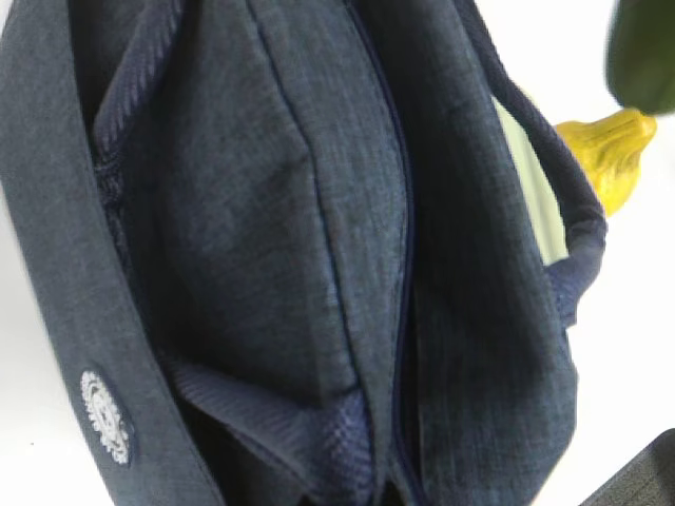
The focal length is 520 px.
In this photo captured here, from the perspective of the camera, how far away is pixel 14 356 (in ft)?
0.87

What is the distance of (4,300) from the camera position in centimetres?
26.3

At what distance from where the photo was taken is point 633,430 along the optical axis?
14.77 inches

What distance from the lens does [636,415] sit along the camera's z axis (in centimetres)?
37.6

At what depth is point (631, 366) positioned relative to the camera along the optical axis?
374 millimetres

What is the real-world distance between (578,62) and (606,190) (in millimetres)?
130

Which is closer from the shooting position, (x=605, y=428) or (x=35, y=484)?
(x=35, y=484)

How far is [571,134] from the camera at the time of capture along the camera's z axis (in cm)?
34.2

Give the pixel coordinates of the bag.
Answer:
[265,212]

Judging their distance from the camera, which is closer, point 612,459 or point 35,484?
point 35,484

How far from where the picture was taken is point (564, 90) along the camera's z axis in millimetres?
401

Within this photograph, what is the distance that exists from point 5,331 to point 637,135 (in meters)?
0.37

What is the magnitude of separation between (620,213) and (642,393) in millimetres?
132

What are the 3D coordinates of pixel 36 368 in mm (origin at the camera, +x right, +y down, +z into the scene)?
(-155, 65, 267)

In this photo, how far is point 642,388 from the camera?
14.91 inches

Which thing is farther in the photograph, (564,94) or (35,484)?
(564,94)

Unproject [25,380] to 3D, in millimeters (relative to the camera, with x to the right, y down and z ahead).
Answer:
(-160, 71, 266)
